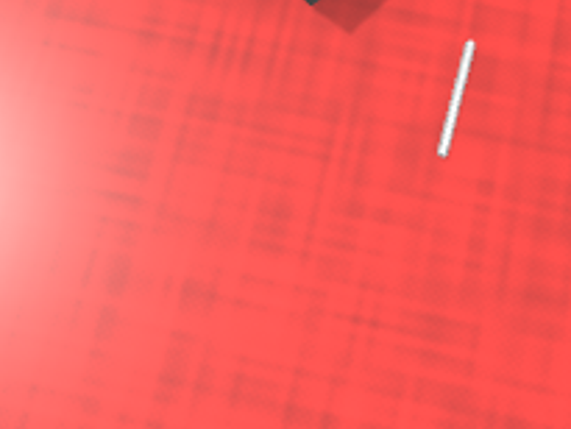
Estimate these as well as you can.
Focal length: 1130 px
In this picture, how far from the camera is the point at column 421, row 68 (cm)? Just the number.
36.7
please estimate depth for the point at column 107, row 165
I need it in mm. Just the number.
353
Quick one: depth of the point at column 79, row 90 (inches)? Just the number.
14.2
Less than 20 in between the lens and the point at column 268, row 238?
yep
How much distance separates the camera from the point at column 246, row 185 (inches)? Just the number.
13.8
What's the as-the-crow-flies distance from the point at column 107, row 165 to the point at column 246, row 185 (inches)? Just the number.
1.7
